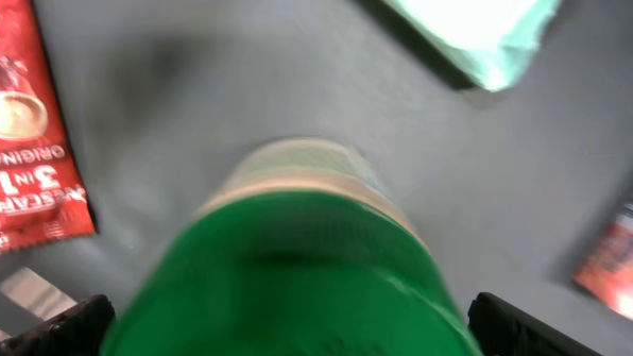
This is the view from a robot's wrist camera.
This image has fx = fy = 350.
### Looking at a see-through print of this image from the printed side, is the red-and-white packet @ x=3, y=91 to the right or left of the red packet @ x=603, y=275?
Left

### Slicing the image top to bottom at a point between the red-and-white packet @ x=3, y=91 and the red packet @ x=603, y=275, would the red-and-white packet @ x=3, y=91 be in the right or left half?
Left

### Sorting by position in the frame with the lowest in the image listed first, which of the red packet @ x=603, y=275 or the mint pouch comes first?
The red packet

